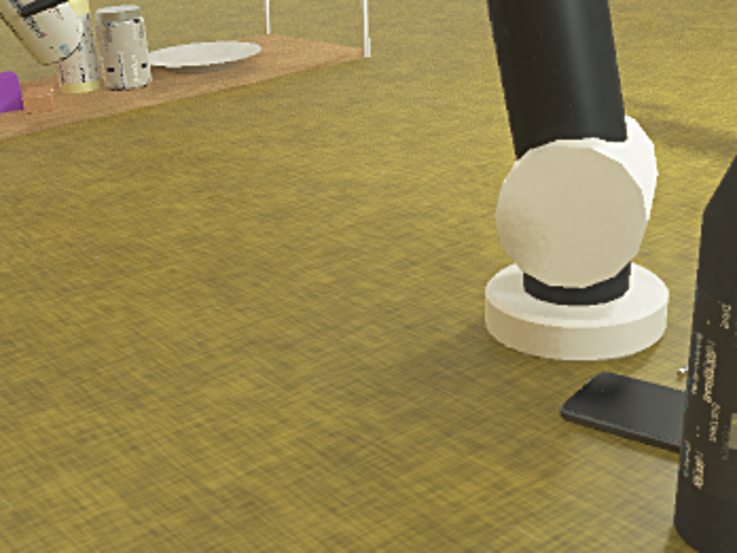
Is point 646,187 or point 483,68 the nearer one? Answer in JSON. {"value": "point 646,187"}
For this image, is point 661,251 less than 50 inches away from the camera? Answer in JSON. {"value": true}
Distance of point 680,471 relative to point 661,251 (inches)? Answer in JSON. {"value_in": 17.5}
What is the depth value of point 3,289 (inches)? Answer in JSON. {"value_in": 40.0}
I need to know which of point 680,471 and point 676,200 is farther from the camera. Answer in JSON. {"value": "point 676,200"}
How far from the camera would you say point 621,395 is (inches)? Answer in JSON. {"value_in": 29.5}
